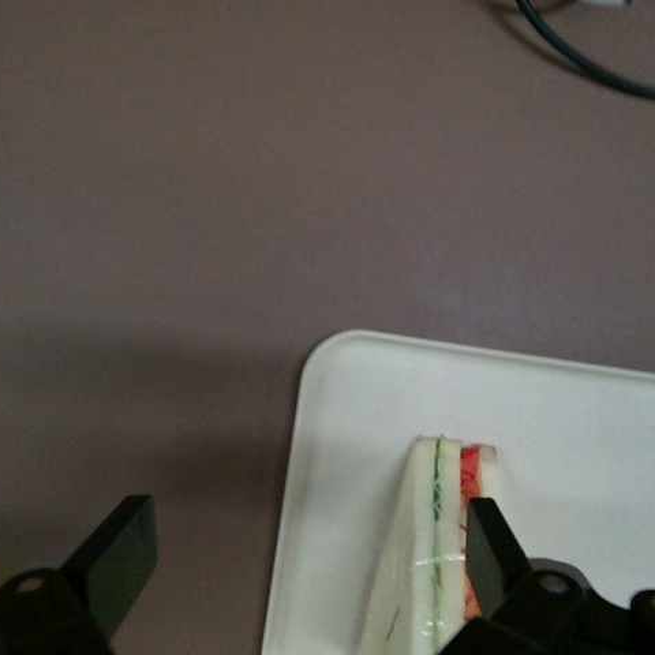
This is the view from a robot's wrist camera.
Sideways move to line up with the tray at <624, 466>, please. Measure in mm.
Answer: right by 179 mm
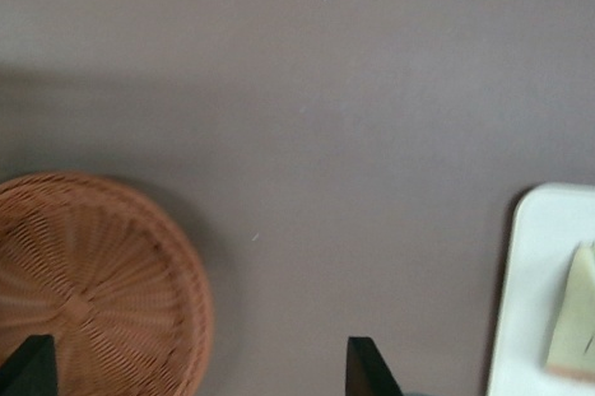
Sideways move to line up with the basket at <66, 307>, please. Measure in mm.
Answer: left by 173 mm
